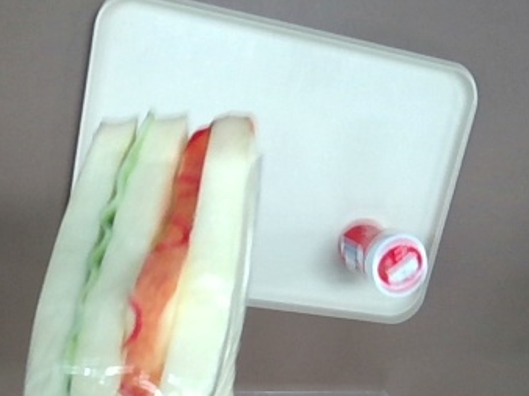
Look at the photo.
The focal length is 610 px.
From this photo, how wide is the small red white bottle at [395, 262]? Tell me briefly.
Somewhere near 47 mm.
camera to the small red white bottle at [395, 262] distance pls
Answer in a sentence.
I'd say 540 mm.
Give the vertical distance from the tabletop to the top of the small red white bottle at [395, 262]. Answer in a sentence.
It reaches 91 mm.
